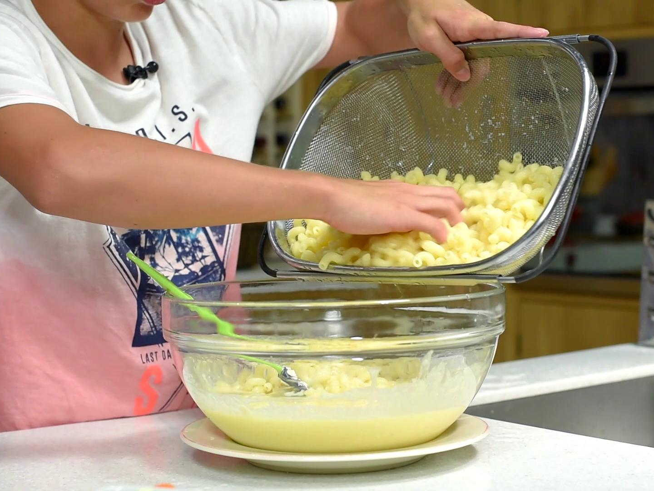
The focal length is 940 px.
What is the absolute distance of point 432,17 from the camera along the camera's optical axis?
108 centimetres

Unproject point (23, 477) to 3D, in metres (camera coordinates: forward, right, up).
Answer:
(0.82, -0.26, -0.20)

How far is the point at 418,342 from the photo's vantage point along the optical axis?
80 cm

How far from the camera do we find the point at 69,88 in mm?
1110

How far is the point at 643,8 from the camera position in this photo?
8.82ft

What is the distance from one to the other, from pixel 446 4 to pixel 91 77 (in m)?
0.43

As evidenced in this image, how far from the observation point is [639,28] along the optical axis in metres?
2.71

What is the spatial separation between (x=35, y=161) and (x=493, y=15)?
244 centimetres

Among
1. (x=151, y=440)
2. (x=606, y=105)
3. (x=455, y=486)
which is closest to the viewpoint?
(x=455, y=486)

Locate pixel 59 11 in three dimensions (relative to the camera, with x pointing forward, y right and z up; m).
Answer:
(1.09, -0.31, 0.27)

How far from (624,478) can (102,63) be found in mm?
775

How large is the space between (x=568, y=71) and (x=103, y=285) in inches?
23.5

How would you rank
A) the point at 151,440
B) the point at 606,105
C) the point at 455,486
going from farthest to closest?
the point at 606,105
the point at 151,440
the point at 455,486

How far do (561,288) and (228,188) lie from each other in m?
2.17

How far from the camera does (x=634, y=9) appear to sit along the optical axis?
8.88 ft

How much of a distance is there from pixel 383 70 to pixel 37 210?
17.5 inches

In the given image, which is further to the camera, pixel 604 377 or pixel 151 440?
pixel 604 377

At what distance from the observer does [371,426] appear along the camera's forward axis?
0.79m

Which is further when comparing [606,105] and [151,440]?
[606,105]

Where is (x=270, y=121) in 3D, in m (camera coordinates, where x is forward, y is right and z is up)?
(3.49, -0.21, 0.46)

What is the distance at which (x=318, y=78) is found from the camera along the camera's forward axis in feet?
11.4

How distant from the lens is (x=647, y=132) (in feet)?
8.84

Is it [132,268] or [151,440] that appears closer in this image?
[151,440]
